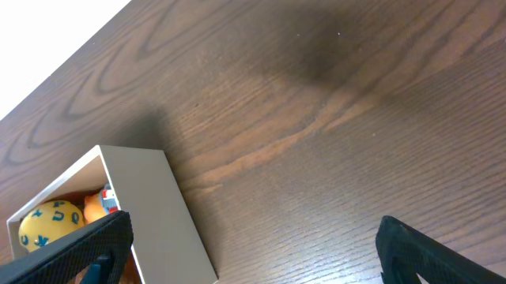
fingertips to the box at (171, 259) along approach axis - 5 inches
the box at (171, 259) lateral offset - 3 inches left
the yellow lettered ball at (53, 220) L-R distance from jaws - 9 inches left
